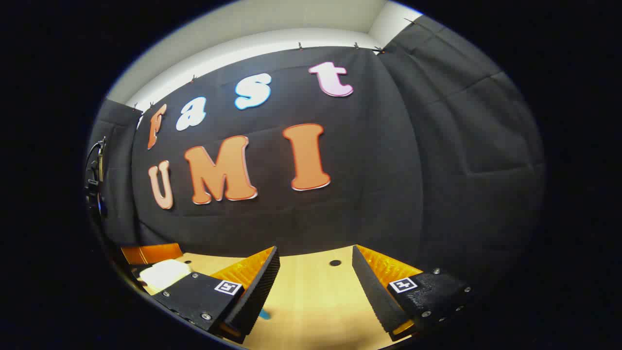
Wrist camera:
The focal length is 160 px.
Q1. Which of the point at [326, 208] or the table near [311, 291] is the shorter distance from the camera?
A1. The table near [311, 291]

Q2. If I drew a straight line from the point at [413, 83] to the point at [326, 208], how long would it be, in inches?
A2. 30.1 inches

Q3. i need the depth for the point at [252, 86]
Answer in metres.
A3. 0.604 metres

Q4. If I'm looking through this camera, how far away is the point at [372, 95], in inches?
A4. 24.1 inches

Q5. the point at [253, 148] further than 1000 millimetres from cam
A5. No

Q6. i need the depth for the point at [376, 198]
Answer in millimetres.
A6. 646 millimetres

